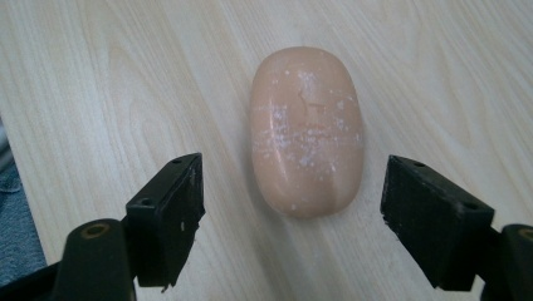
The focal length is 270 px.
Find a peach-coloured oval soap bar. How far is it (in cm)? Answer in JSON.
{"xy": [306, 122], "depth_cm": 13.2}
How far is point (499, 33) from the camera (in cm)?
17.7
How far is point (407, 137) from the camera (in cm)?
16.1
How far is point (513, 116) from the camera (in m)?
0.167
